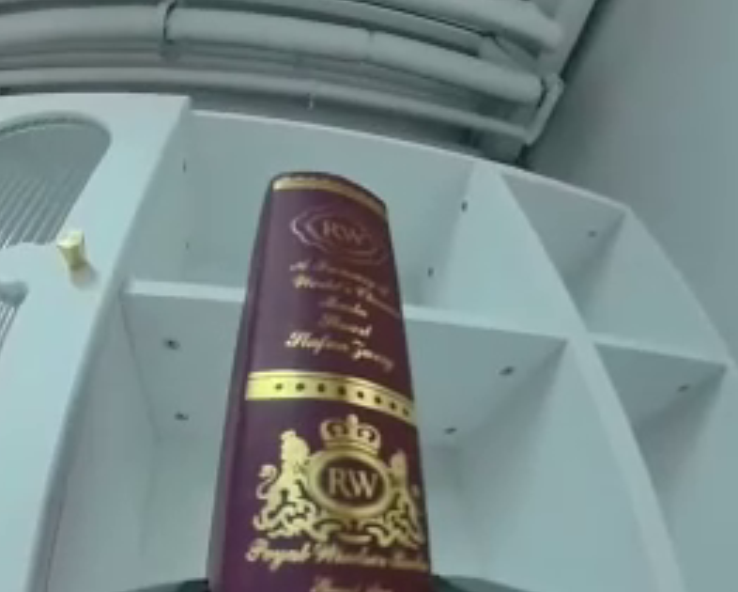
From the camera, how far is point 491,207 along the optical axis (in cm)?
56.3

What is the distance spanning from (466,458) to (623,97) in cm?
114.5

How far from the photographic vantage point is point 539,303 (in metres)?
0.443

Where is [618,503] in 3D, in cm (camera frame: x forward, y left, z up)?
(29.3, -20.3, -15.6)

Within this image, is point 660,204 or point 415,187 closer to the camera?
point 415,187

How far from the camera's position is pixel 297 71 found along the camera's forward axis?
111.6 centimetres

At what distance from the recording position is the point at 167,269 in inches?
17.79

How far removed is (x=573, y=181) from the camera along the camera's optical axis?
1300 millimetres

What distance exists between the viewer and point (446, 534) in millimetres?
457

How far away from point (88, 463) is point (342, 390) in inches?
8.31

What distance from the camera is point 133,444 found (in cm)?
32.5

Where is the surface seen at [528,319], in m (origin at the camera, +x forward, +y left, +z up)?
(0.457, -0.173, -0.023)

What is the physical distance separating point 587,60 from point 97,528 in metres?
1.613

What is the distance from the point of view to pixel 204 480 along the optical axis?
0.417m

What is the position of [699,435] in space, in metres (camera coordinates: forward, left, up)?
(0.483, -0.447, -0.166)

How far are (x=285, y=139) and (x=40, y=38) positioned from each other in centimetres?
88.5

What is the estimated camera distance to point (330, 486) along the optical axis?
0.093m

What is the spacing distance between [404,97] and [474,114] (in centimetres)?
21.1

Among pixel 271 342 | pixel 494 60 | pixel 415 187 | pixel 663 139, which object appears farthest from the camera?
pixel 494 60

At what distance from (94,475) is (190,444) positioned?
0.227 meters

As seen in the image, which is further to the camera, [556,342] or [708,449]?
[708,449]

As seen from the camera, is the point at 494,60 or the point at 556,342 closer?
the point at 556,342

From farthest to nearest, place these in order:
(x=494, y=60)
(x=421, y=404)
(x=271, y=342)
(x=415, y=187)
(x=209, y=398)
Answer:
(x=494, y=60), (x=415, y=187), (x=421, y=404), (x=209, y=398), (x=271, y=342)
